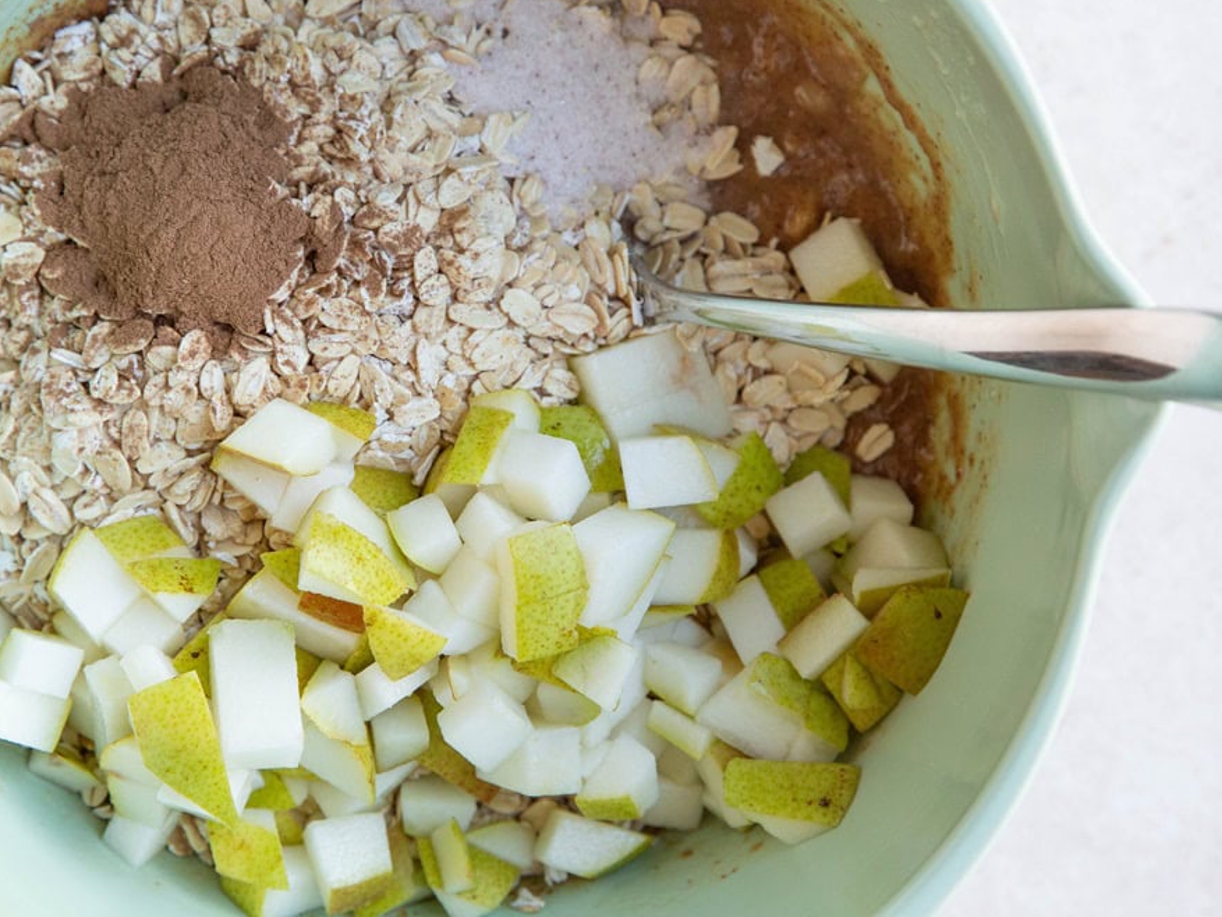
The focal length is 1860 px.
Prompt: Which is at a greater distance from the camera, the ground cinnamon at 172,201 or the metal spoon at 1019,344?
Response: The ground cinnamon

Prompt: What would you say the width of the ground cinnamon at 172,201 is? No need to be exact.
Response: 2 inches

Prompt: Is the chopped pear at 651,388's width bigger than 2 inches? Return a boolean.
Response: False

